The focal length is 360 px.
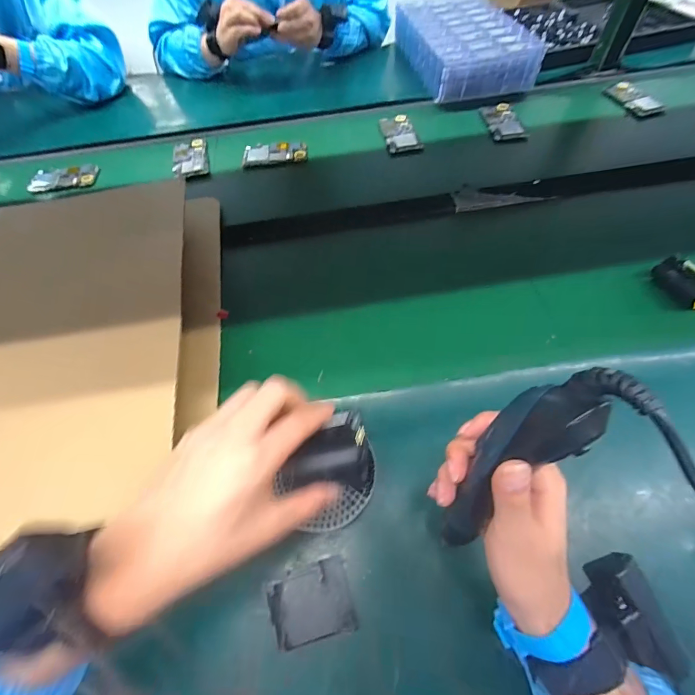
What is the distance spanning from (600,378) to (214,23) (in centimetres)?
100.5

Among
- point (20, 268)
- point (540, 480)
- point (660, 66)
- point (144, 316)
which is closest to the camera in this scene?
point (540, 480)

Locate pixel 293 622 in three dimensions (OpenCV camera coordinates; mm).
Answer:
(-50, 252, 326)

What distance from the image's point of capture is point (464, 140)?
0.699m

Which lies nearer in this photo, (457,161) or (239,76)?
(457,161)

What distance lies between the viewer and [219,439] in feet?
0.761

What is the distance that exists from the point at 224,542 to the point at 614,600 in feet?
0.899

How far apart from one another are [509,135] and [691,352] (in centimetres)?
50.4

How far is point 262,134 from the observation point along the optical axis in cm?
75.5

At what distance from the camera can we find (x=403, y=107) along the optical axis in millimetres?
770

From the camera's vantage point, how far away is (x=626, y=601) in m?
0.252

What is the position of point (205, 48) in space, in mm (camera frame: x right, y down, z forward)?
(-324, -680, 822)

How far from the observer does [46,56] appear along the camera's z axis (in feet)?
2.393

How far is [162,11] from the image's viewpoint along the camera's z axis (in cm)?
84.4

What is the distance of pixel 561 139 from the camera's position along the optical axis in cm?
90.9

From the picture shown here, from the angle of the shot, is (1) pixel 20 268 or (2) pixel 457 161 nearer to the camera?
(1) pixel 20 268

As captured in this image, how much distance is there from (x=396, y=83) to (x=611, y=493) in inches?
42.63

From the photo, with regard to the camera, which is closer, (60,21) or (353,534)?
(353,534)

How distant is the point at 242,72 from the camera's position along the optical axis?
3.121 feet

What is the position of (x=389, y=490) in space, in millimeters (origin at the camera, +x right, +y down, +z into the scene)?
(43, 148, 370)

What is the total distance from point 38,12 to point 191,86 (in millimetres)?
305

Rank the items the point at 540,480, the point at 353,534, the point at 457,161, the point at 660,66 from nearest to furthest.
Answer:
1. the point at 540,480
2. the point at 353,534
3. the point at 457,161
4. the point at 660,66

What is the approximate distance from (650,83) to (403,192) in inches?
26.85
